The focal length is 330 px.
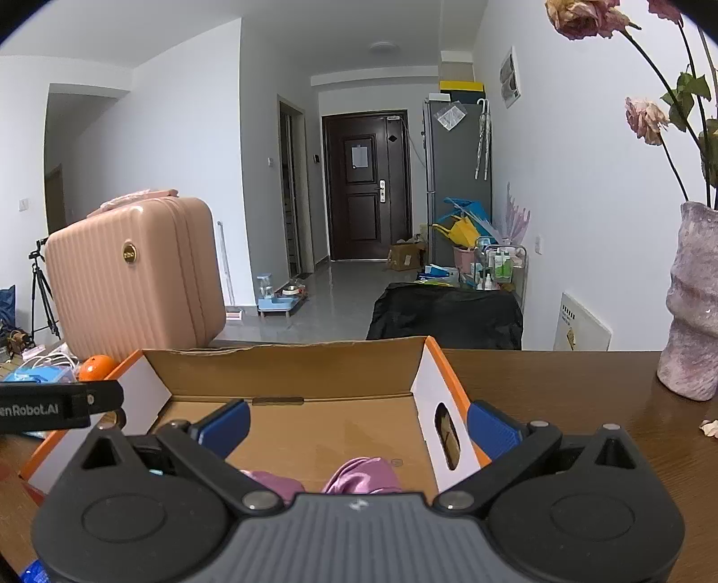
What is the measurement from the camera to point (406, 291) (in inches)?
44.22

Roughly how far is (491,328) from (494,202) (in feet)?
6.055

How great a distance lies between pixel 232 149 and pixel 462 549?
2.862 meters

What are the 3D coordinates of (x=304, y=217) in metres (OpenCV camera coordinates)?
(-0.655, -1.238, 3.721)

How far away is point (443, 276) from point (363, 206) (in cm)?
230.2

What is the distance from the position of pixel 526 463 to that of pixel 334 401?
0.296 metres

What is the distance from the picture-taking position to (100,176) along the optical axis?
2.519 meters

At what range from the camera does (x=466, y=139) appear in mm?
2382

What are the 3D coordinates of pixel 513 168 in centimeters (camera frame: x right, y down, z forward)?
(98.0, -99.1, 181.1)

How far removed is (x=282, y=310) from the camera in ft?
9.328

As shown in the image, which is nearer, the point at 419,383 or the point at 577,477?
the point at 577,477

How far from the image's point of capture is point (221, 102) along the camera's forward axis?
212.7 cm

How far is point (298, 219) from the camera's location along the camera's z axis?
3.673 metres

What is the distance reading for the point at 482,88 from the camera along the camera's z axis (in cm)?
224.1

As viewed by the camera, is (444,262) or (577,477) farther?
(444,262)

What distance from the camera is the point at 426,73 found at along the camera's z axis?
3325 mm

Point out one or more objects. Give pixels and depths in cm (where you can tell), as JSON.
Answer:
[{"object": "purple vase", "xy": [693, 305]}, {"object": "pink satin scrunchie", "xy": [359, 476], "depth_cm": 19.2}]

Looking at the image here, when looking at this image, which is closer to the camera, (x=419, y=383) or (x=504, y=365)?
(x=419, y=383)
